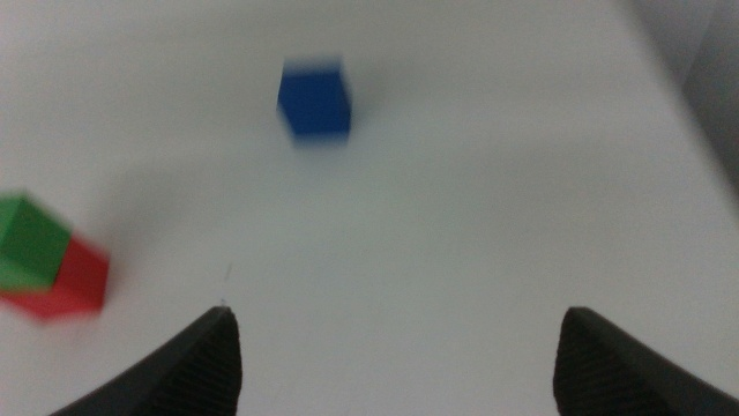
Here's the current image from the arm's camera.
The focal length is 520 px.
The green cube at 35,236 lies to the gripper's left.
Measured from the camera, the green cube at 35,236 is 33.4 centimeters away.
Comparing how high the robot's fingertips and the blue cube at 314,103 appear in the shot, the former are lower.
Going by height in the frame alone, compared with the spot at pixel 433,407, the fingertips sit higher.
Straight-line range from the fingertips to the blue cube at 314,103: 32.9 centimeters.
